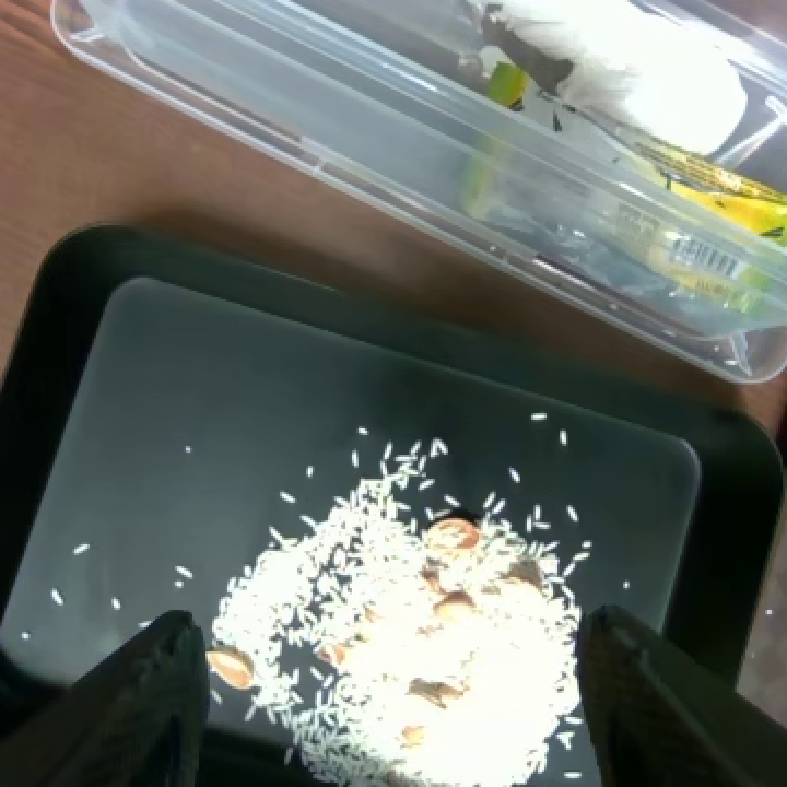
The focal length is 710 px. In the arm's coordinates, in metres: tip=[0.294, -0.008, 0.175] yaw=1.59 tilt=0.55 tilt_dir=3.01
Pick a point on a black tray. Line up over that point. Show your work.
Black tray: at (189, 350)
Where the gripper would land: (339, 524)
Error right in the picture ≈ -0.061 m
Error up in the picture ≈ 0.067 m
Picture right, in the arm's axes = (cos(yaw), sin(yaw)) = (cos(1.59), sin(1.59)) = (-0.019, 1.000)
Picture up, in the arm's axes = (-sin(yaw), cos(yaw)) = (-1.000, -0.019)
Move = error right × picture right + error up × picture up = -0.061 × (-0.019, 1.000) + 0.067 × (-1.000, -0.019) = (-0.066, -0.062) m
Target = tip + move = (0.294, -0.008) + (-0.066, -0.062) = (0.228, -0.070) m
Distance to move = √((-0.066)² + (-0.062)²) = 0.091 m
Lined up to begin with (within 0.02 m)? 0.091 ≥ 0.02, so no
